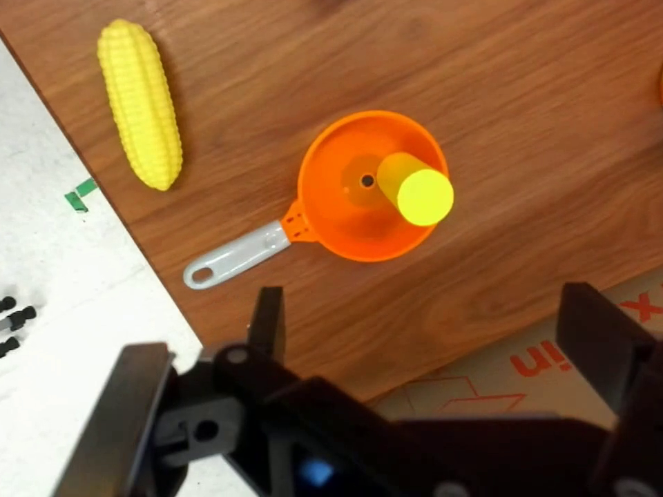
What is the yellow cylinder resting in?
The yellow cylinder is in the orange pan.

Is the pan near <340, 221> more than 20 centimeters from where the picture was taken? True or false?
true

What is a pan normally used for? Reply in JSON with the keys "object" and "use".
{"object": "pan", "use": "cooking food"}

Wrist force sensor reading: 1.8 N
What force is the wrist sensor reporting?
1.8 N

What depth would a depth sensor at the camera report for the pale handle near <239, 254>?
29.6 centimeters

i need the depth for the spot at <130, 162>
30.5 centimeters

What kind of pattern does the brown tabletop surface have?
Wood grain

